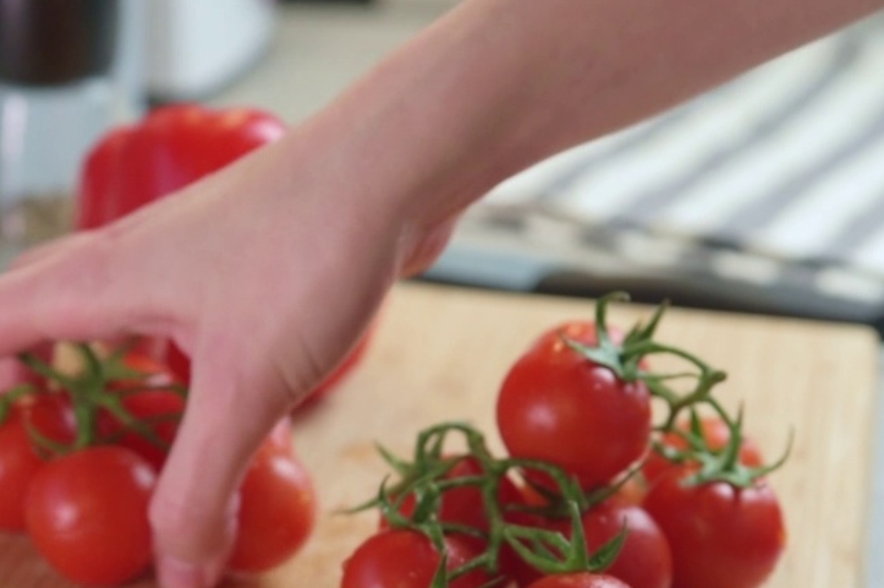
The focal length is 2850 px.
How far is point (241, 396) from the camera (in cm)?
65.2
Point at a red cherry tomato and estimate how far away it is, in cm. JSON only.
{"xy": [628, 562], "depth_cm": 67.0}
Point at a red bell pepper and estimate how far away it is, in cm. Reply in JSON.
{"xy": [169, 171], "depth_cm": 81.4}
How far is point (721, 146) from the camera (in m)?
1.026
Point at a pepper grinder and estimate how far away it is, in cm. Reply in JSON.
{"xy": [29, 66], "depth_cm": 89.1}
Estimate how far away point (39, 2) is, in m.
0.879
